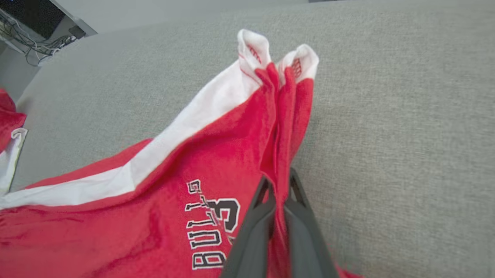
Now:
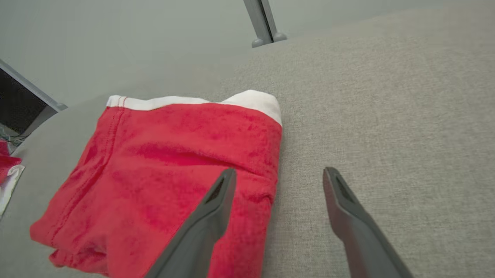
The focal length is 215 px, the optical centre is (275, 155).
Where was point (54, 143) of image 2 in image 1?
[57, 106]
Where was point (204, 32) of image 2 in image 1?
out of view
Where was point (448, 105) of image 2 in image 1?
out of view
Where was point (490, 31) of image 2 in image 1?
out of view
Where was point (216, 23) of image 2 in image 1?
out of view
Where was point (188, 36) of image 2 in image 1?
out of view
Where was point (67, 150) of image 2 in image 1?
[67, 127]
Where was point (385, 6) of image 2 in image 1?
out of view
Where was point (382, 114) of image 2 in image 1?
out of view
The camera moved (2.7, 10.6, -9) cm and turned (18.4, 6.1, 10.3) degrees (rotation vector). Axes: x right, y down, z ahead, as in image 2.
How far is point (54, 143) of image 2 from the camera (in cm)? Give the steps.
In image 1: (57, 106)
Lens distortion: too large to triangulate
Depth by eye ≈ 36.7 cm
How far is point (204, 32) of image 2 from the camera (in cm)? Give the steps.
In image 1: out of view, so can't triangulate
Depth by eye ≈ 65.8 cm
